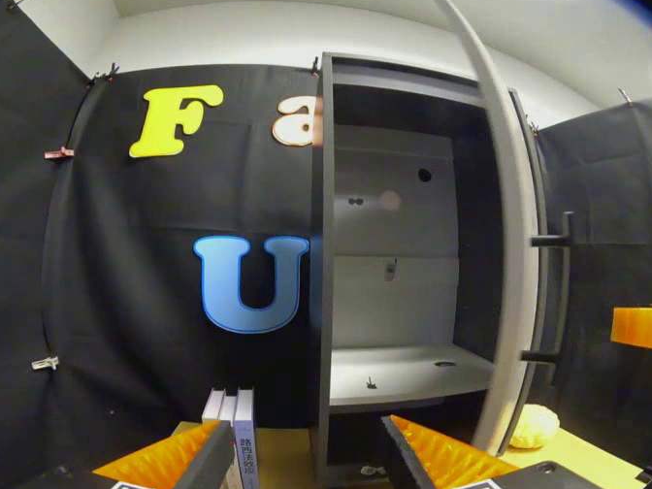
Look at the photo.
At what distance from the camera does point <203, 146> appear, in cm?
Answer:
84.0 cm
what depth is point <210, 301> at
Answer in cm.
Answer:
77.3 cm
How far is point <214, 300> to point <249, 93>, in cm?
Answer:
76.0 cm
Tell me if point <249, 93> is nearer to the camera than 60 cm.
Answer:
No
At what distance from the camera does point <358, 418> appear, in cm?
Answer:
62.1 cm
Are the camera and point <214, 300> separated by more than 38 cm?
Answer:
Yes
